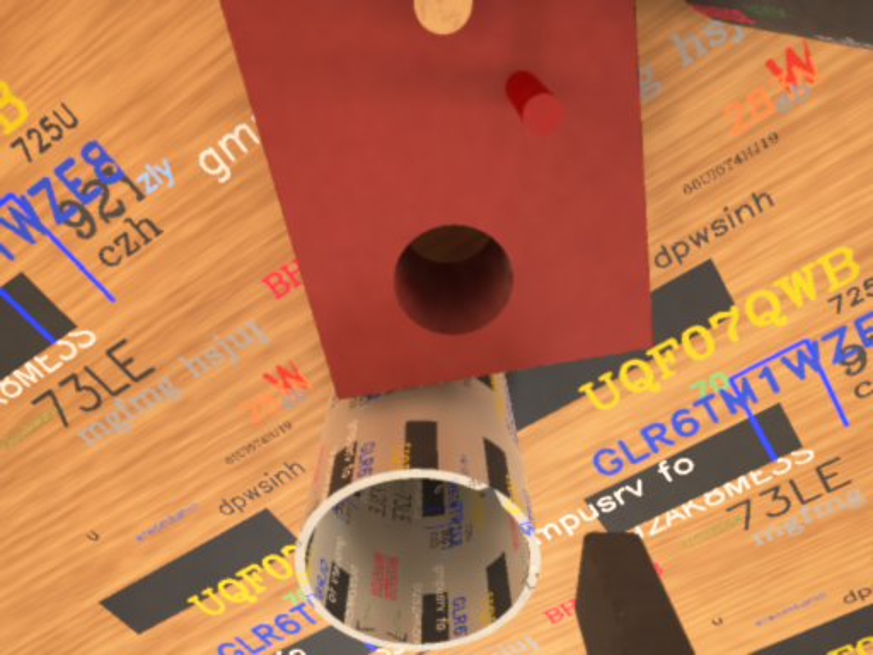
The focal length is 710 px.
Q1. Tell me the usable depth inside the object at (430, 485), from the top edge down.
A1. 6.9 cm

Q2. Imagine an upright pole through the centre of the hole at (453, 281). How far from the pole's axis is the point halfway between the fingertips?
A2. 3.9 cm

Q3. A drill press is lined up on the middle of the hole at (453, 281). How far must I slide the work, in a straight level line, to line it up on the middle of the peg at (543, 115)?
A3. 4.5 cm

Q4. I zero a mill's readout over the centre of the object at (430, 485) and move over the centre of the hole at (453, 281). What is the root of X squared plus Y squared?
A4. 6.4 cm

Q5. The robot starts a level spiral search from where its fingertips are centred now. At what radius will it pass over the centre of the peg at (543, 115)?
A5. 7.8 cm

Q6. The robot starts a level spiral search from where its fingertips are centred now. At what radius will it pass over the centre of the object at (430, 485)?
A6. 5.2 cm

